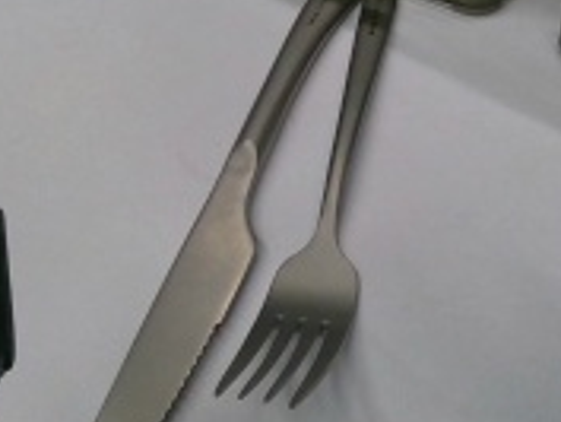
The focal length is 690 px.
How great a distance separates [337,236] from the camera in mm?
193

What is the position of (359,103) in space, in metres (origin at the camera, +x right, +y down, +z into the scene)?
(0.026, -0.036, 0.226)

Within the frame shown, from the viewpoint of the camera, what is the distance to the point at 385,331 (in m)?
0.171

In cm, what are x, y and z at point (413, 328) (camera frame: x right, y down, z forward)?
(3.2, 2.9, 17.1)

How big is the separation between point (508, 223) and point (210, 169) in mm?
91

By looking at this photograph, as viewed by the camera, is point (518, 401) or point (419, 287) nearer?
point (518, 401)

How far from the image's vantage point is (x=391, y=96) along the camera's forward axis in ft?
0.751

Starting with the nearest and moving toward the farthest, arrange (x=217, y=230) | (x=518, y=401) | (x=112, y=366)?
1. (x=518, y=401)
2. (x=112, y=366)
3. (x=217, y=230)

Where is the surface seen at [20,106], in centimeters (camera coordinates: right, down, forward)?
(-9.9, -4.0, 25.8)

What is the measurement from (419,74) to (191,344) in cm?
12.1

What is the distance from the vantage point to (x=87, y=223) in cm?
21.2

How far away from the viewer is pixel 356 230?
19.4 cm

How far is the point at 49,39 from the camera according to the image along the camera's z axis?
0.945 ft

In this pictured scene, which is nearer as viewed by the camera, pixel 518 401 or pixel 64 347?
pixel 518 401

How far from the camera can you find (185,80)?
25.3cm

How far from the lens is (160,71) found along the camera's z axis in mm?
259

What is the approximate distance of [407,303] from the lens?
0.176m

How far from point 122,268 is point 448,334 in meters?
0.092

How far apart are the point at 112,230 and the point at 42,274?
0.024 meters

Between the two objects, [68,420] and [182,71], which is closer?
[68,420]

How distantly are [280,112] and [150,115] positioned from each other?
0.047 meters

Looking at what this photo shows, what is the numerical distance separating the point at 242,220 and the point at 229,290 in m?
0.024

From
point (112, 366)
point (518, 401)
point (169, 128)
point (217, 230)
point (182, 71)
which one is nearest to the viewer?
point (518, 401)
